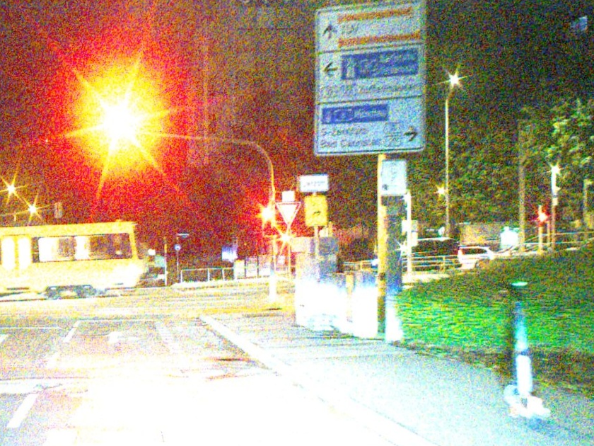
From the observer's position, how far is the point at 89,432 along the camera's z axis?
10402 mm

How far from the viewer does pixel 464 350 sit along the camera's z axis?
17.0 m

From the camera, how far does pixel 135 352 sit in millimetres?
20262

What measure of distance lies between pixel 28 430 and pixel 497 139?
71113mm

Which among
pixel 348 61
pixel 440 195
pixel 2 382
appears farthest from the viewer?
pixel 440 195

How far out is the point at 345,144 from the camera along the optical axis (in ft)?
67.1

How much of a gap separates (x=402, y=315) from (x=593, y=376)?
6512mm

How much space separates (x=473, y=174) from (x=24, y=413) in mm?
68987

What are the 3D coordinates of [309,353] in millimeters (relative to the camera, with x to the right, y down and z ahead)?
(191, 1961, 18057)

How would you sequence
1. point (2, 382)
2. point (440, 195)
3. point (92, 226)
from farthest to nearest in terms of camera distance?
1. point (440, 195)
2. point (92, 226)
3. point (2, 382)

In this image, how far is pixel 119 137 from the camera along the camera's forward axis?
36519 millimetres

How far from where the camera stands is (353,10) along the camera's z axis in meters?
20.5

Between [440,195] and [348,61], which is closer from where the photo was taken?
[348,61]

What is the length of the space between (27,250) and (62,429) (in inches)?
1758

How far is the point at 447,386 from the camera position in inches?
515

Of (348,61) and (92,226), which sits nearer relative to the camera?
(348,61)

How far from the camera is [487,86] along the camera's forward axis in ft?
263

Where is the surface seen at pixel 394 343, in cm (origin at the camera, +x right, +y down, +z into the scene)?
(162, 193, 1936)

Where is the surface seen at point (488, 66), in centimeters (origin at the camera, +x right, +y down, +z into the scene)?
(1317, -1029, 8160)

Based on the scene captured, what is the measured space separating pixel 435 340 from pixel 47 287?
38.7 m

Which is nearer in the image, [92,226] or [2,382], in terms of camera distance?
[2,382]

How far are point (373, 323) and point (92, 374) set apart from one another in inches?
269

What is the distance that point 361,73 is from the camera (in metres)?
20.4
